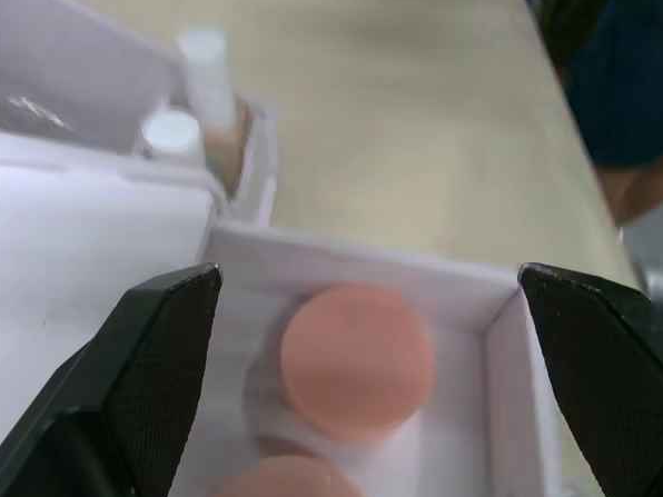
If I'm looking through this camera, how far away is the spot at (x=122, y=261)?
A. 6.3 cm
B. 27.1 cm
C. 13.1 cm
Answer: C
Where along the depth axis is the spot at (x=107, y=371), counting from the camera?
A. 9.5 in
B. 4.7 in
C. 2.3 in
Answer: C
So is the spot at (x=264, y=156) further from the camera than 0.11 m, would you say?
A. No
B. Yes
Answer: B
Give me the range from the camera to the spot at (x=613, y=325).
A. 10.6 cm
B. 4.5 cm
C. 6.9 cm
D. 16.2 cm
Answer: C
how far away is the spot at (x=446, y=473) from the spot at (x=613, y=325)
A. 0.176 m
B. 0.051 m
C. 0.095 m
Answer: C
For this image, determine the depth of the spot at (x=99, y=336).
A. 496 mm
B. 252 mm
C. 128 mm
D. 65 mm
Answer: D
